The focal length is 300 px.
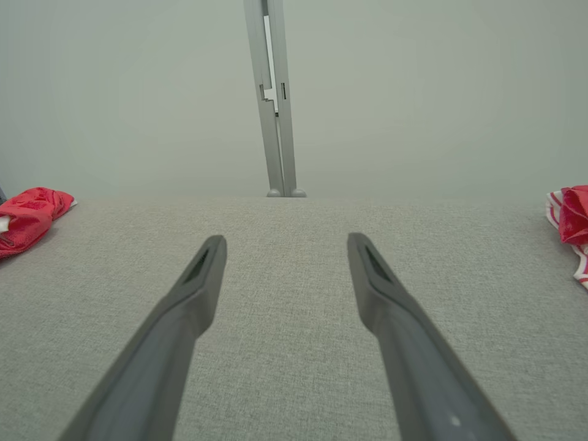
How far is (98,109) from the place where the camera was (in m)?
0.779

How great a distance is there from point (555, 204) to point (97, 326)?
1.649ft

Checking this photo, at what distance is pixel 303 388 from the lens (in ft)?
0.666

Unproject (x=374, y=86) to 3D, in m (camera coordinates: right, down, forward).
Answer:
(0.172, -0.285, 0.655)

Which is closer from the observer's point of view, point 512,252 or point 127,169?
point 512,252

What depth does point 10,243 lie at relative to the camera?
0.365 m

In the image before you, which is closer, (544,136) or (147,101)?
(544,136)

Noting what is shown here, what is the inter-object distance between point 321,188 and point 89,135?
67.3cm

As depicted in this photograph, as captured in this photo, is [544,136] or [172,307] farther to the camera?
[544,136]

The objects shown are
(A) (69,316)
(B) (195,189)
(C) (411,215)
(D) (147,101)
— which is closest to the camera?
(A) (69,316)

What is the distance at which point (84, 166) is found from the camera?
878 millimetres

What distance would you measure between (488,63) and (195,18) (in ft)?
1.996

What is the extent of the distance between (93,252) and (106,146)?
23.73 inches

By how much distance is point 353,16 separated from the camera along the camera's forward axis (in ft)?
1.962

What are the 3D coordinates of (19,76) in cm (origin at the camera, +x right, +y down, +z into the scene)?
(-75.0, -39.4, 76.2)

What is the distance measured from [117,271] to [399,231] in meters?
0.320

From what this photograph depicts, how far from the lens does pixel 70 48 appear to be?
27.86 inches

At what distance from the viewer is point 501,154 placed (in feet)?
2.235

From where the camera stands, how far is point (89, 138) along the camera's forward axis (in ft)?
2.708

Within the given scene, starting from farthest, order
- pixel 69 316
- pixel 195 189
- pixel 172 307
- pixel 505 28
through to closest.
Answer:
pixel 195 189 > pixel 505 28 > pixel 69 316 > pixel 172 307

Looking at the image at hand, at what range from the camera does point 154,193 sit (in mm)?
884

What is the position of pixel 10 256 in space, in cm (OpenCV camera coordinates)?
(-37.7, 4.9, 37.5)

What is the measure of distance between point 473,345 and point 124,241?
1.269 ft
